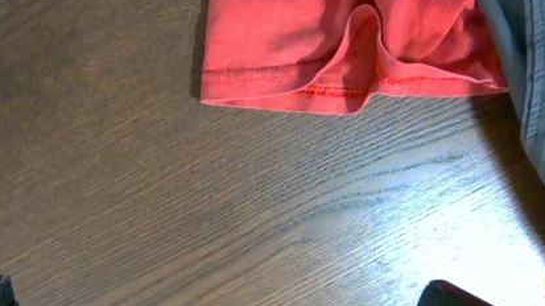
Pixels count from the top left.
Looking through the camera, pixel [211, 86] is about 218 mm away.
Measured from the camera, pixel [66, 305] is 222 mm away.
Pixel [367, 75] appears at a camera distance of 228 mm.
The range from the camera to pixel [462, 74] is 232 mm.
The depth of pixel [271, 281] is 241 mm.
Seen from the camera, pixel [356, 174] lies at a depth of 241 mm.
